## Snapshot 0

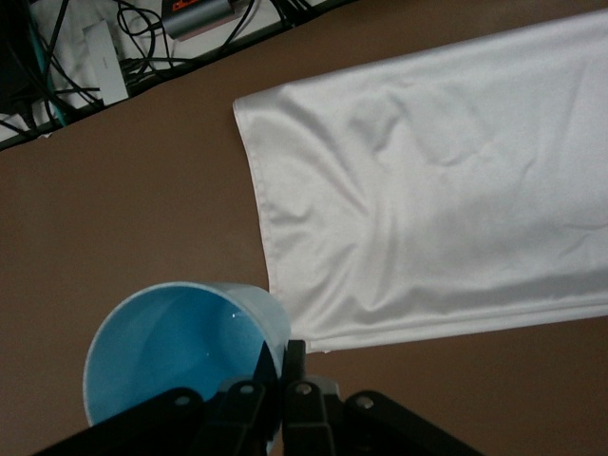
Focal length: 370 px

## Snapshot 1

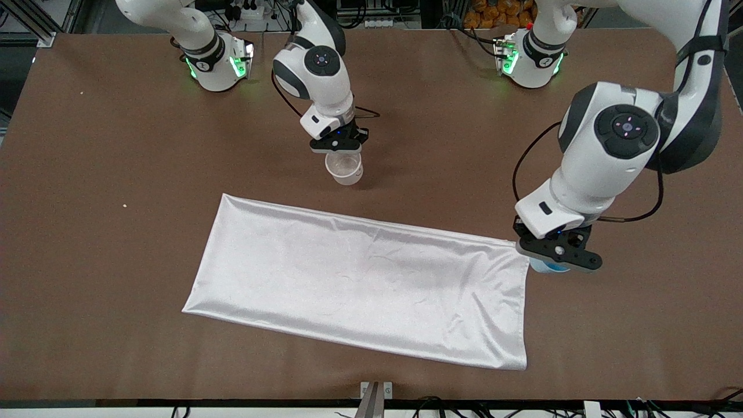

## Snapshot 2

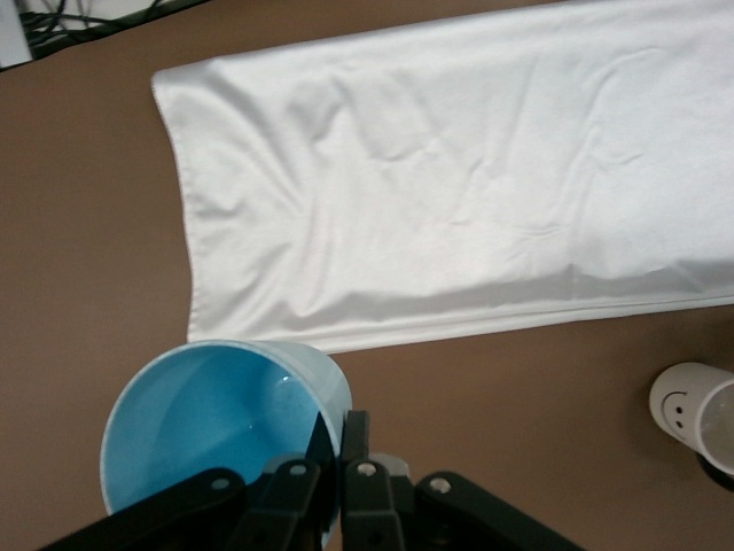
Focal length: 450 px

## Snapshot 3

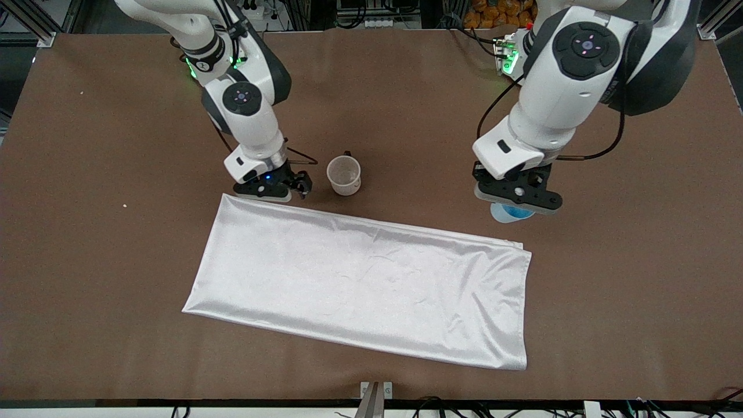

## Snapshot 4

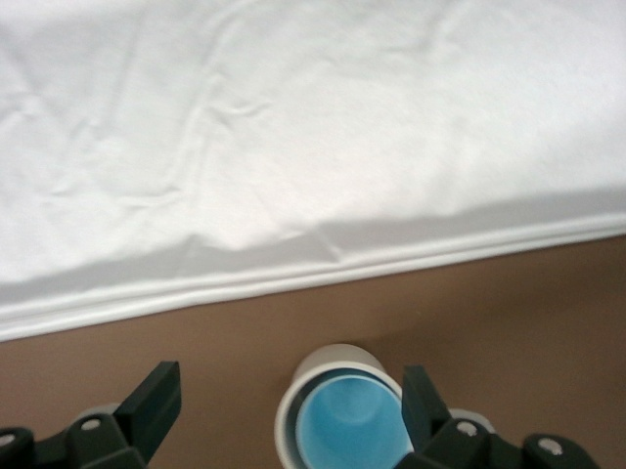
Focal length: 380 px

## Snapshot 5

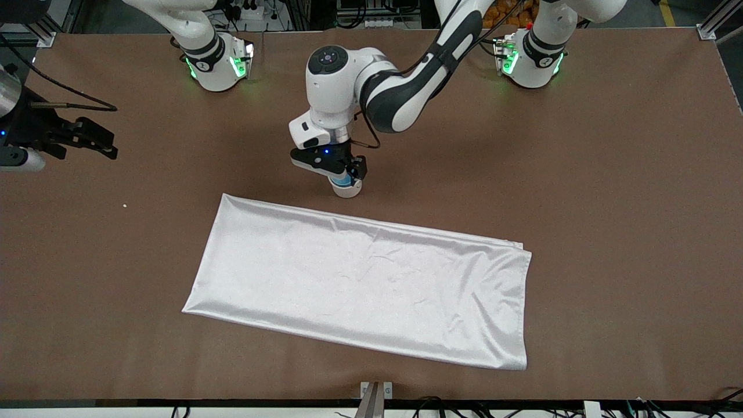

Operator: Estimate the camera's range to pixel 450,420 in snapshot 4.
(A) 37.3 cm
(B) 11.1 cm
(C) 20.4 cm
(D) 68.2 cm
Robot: B
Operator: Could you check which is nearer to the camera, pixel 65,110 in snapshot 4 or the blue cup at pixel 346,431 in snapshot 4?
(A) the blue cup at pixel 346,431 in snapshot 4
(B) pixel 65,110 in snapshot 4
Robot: A
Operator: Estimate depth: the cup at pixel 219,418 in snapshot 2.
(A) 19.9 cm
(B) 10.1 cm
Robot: A
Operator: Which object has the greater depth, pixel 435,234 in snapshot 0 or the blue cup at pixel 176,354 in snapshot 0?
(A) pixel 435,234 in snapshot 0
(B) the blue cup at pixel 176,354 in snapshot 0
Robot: A
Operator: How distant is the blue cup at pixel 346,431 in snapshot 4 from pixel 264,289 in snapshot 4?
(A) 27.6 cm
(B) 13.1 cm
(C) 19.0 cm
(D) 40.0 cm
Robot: B
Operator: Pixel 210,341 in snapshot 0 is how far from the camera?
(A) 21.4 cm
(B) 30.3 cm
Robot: A
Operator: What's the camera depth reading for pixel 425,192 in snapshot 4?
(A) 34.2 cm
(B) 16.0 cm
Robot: A
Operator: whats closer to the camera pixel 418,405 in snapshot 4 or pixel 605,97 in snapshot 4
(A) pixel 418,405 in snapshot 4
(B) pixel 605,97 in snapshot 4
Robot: A
